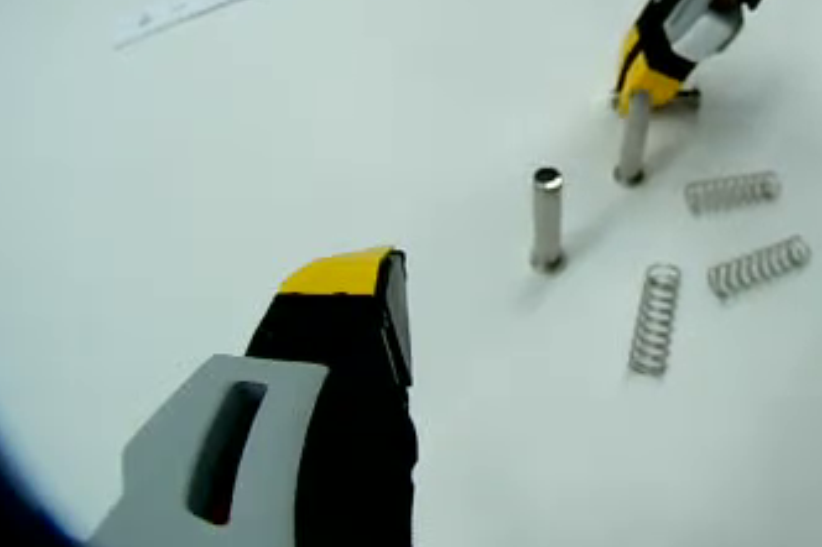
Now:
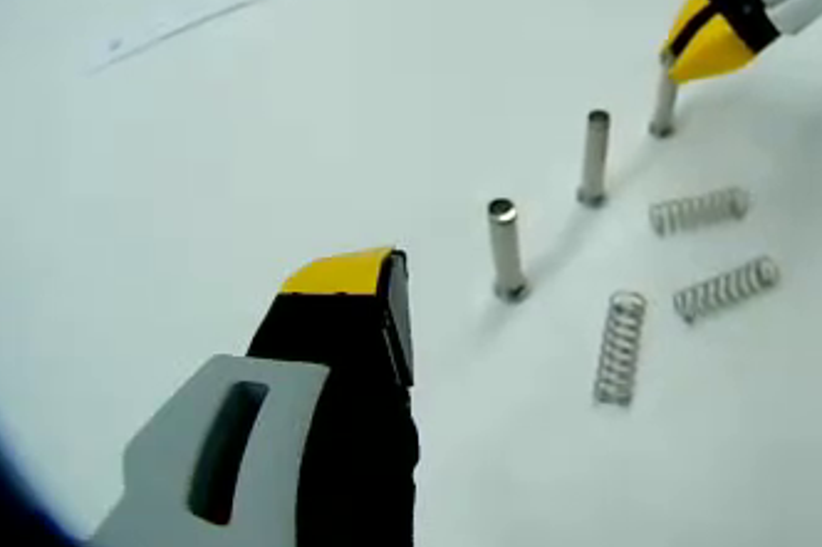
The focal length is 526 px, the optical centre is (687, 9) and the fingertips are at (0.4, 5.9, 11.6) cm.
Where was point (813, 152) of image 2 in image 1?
out of view
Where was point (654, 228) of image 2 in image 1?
[689, 207]
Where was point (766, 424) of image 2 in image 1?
[794, 399]
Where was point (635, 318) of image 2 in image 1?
[670, 290]
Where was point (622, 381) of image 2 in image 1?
[657, 352]
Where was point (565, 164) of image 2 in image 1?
[600, 144]
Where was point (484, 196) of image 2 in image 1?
[524, 168]
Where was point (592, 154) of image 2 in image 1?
[632, 133]
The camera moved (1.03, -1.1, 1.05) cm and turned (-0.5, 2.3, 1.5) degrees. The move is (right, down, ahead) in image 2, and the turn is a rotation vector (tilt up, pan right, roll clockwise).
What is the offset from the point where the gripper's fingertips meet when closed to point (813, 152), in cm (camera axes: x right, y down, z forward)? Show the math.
In image 1: out of view, so can't triangulate
Estimated depth ≈ 34.4 cm
Right of the camera ≈ 8.6 cm
Down from the camera ≈ 9.8 cm
From the fingertips = (right, down, depth) - fingertips = (8.6, 9.8, 34.4) - (0.4, 5.9, 11.6) = (8.2, 3.9, 22.8) cm
If I closed now, would that point be between the fingertips? no
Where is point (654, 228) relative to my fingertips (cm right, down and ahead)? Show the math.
In image 1: (689, 207)
Lens distortion: too large to triangulate
Estimated depth ≈ 26.3 cm
Right of the camera ≈ -1.8 cm
Down from the camera ≈ 11.7 cm
From the fingertips = (right, down, depth) - fingertips = (-1.8, 11.7, 26.3) - (0.4, 5.9, 11.6) = (-2.2, 5.8, 14.7) cm
If I closed now, would that point be between the fingertips? no
